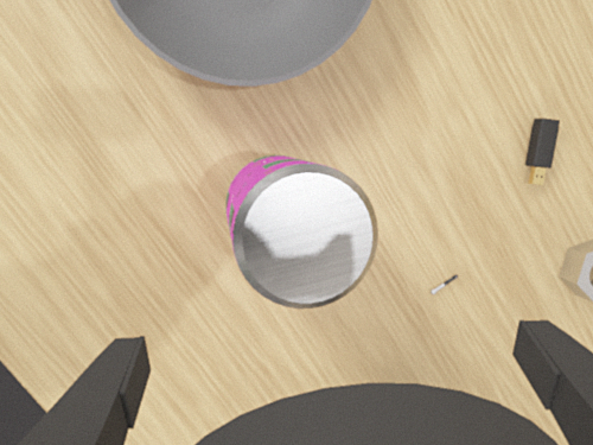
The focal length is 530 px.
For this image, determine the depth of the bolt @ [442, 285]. 37.7 cm.
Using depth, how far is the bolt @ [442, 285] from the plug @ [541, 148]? 11.4 cm.
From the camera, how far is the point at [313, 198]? 23.1 cm.
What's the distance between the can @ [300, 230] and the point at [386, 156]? 14.8 cm.
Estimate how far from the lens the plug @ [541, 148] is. 36.3 cm.
